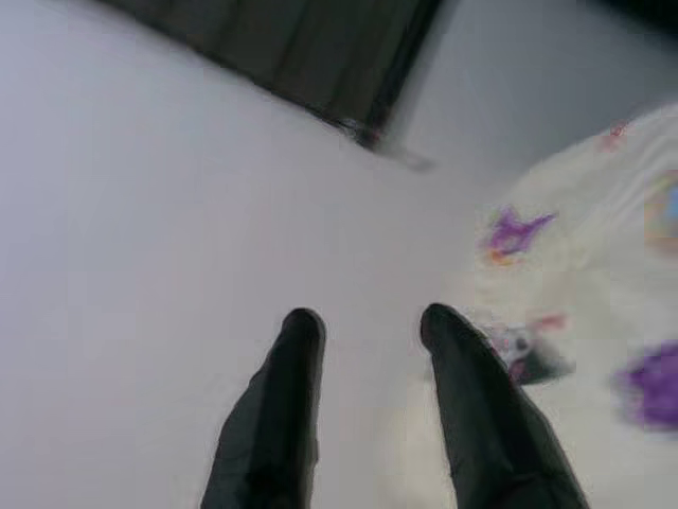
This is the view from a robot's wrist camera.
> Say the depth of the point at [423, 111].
The point at [423, 111] sits about 88.5 cm away.
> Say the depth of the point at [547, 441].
The point at [547, 441] sits about 6.7 cm away.
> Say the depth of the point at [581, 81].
The point at [581, 81] sits about 89.0 cm away.
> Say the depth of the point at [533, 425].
The point at [533, 425] sits about 6.8 cm away.
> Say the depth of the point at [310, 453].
The point at [310, 453] sits about 7.3 cm away.
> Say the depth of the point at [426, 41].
The point at [426, 41] sits about 90.0 cm away.
